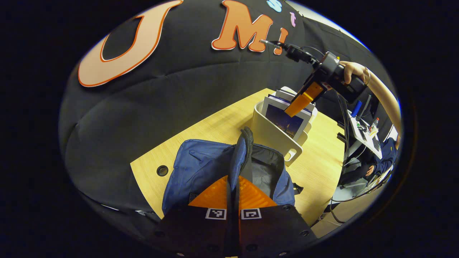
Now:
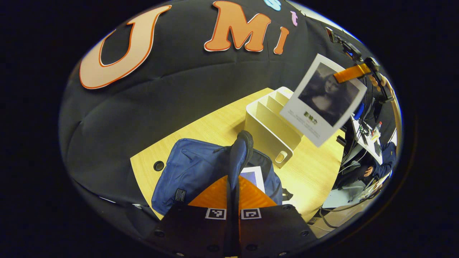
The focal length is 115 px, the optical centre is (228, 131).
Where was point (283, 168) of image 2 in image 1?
[291, 166]
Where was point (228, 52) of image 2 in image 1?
[233, 51]
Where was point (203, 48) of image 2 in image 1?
[211, 46]
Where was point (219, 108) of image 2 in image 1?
[222, 108]
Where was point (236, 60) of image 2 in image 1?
[239, 60]
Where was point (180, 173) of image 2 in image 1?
[191, 176]
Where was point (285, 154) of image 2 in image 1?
[294, 152]
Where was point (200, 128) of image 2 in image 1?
[203, 129]
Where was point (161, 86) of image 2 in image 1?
[165, 84]
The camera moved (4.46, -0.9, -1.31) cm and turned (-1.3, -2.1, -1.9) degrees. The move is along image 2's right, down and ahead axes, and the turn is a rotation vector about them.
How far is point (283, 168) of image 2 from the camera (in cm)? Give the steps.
Match in image 1: (291, 166)
Lens distortion: too large to triangulate
Depth ~ 41.6 cm
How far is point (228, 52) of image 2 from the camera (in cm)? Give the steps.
Match in image 1: (233, 51)
Lens distortion: too large to triangulate
Depth ~ 37.4 cm
